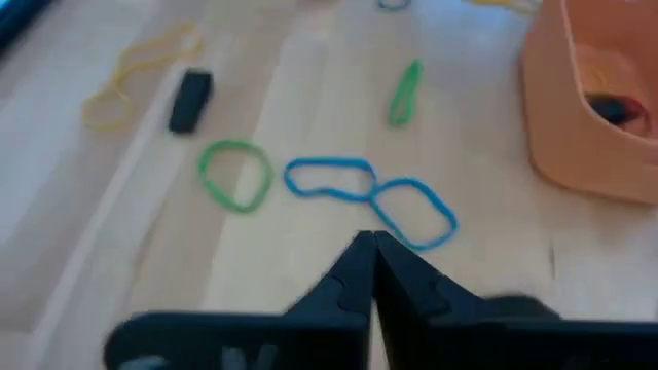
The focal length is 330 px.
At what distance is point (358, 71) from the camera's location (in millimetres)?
316

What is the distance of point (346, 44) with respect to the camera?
1.094 feet

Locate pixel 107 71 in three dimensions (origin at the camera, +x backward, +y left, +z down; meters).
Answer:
(-0.297, 0.202, -0.106)

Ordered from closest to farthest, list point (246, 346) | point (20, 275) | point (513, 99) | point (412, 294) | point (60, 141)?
point (246, 346)
point (412, 294)
point (20, 275)
point (60, 141)
point (513, 99)

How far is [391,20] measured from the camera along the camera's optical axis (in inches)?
14.06

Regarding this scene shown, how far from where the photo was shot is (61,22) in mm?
323

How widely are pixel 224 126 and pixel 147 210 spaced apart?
0.290 ft

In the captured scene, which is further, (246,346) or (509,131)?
(509,131)

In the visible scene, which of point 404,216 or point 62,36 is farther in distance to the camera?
point 62,36

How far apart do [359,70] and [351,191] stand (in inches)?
5.19

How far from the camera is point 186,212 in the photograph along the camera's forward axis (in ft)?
0.780

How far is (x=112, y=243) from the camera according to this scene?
8.80 inches

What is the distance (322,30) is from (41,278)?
12.23 inches

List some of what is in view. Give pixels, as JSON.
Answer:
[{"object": "blue figure-eight band", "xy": [371, 195]}]

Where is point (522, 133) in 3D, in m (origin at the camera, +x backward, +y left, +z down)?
(-0.292, -0.169, -0.050)

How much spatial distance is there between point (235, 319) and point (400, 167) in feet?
0.798

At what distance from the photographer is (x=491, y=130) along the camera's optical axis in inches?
11.48

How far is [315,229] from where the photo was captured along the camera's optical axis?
0.237 metres
